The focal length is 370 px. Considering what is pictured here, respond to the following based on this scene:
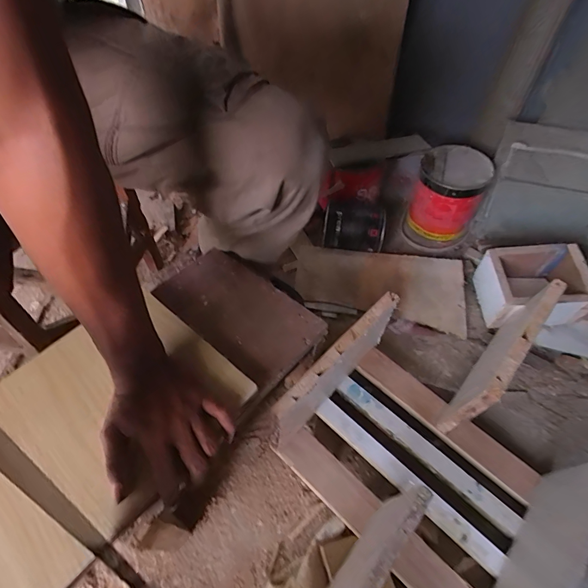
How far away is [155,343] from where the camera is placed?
1.275ft

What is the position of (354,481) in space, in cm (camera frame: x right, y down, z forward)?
(8.6, 26.6, 53.1)

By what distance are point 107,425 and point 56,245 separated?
189 millimetres

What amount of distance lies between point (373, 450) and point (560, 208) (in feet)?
2.463

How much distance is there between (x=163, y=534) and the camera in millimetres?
431

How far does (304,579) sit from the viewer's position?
1.536 ft

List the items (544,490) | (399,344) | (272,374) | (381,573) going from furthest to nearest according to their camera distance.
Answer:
(399,344) → (544,490) → (272,374) → (381,573)

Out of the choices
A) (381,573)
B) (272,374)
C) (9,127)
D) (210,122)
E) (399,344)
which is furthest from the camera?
(399,344)

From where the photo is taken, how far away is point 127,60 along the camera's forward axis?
0.320m

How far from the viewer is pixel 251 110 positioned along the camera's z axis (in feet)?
1.026

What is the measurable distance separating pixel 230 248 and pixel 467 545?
52.9cm

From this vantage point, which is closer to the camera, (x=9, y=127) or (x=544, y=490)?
(x=9, y=127)

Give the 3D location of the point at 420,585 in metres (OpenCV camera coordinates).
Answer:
(0.159, 0.367, 0.470)

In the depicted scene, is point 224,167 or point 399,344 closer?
point 224,167

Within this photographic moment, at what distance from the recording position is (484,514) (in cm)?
52.7

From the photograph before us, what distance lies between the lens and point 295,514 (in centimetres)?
54.5

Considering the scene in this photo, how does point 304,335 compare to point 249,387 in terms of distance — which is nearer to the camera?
point 249,387

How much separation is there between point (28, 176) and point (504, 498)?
671 mm

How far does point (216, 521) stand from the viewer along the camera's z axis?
0.537 meters

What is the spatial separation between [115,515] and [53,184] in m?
0.289

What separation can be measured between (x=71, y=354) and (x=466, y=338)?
658mm

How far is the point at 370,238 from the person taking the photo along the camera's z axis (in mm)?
801

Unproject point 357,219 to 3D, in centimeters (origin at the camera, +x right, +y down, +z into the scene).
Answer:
(13.9, -16.3, 81.8)
